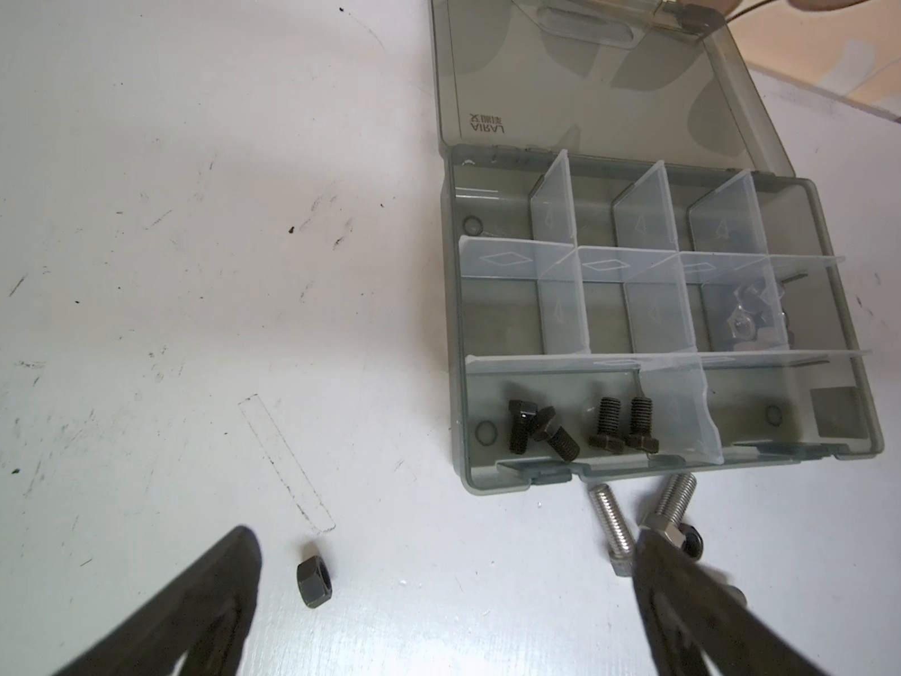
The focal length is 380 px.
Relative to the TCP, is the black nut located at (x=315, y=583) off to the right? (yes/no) No
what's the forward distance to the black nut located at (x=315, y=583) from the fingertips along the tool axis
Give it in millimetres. 62 millimetres along the approach axis.
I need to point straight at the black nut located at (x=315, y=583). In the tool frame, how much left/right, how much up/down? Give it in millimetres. The gripper should go 70 millimetres to the left and 113 millimetres down.
